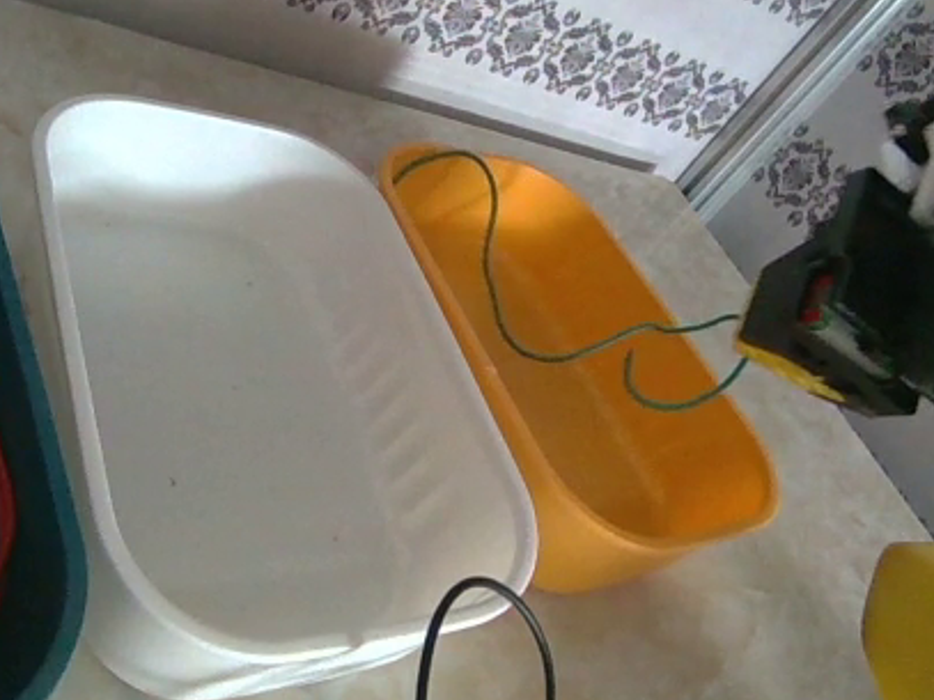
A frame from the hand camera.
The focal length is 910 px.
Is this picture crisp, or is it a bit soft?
The picture is a bit soft and grainy, without much fine detail.

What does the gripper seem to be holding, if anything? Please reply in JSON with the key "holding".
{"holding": "a thin green cord or wire"}

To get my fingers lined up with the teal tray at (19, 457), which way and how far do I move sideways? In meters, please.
0.113 m left

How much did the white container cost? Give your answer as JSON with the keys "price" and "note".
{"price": null, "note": "The photo doesn't show what it cost, so I can't tell."}

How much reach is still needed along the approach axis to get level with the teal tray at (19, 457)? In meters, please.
about 0.136 m

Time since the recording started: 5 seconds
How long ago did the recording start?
5 seconds ago

